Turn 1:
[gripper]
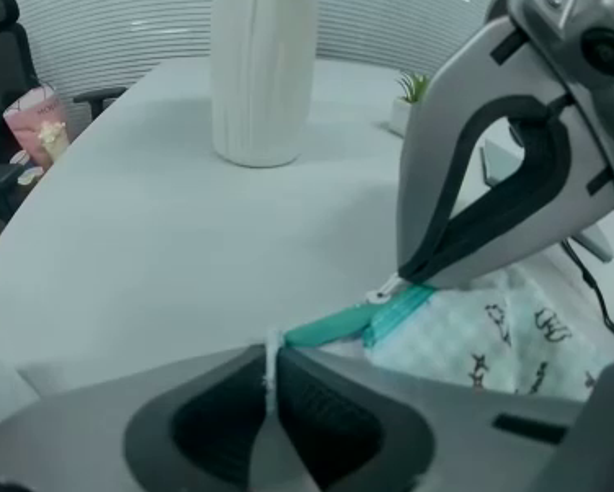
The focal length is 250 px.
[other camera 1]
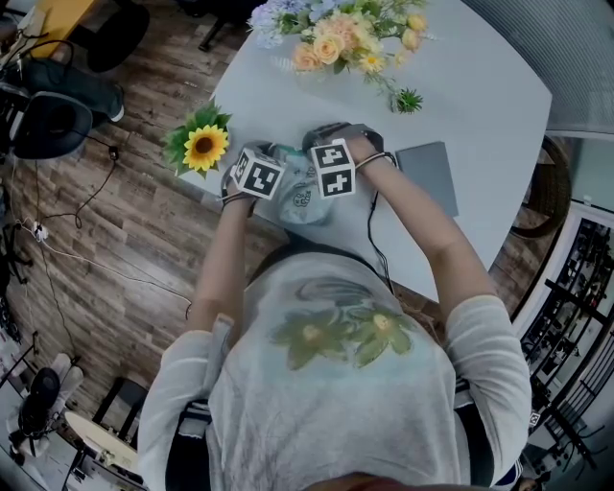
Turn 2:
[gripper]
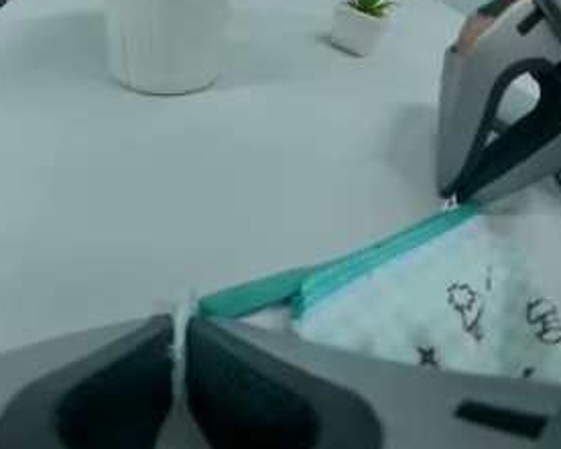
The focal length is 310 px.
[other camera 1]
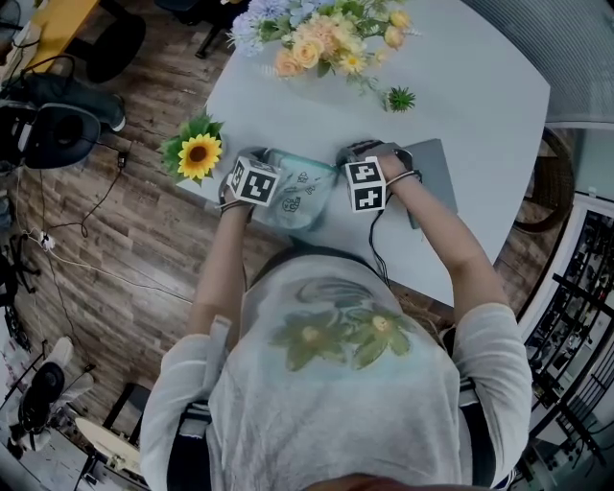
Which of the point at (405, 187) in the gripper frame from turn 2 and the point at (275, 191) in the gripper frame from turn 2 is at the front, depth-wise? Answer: The point at (275, 191) in the gripper frame from turn 2.
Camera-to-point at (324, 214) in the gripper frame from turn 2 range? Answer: It's about 162 millimeters away.
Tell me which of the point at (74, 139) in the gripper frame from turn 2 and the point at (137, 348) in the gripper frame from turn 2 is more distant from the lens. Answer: The farther one is the point at (74, 139) in the gripper frame from turn 2.
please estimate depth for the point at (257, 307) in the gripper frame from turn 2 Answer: About 134 millimeters from the camera.
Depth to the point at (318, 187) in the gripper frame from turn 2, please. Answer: It's about 173 millimeters away.
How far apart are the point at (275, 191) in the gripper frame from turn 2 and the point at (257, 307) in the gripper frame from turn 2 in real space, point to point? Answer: They're about 60 millimeters apart.
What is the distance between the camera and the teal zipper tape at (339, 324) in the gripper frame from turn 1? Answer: Roughly 112 millimeters.
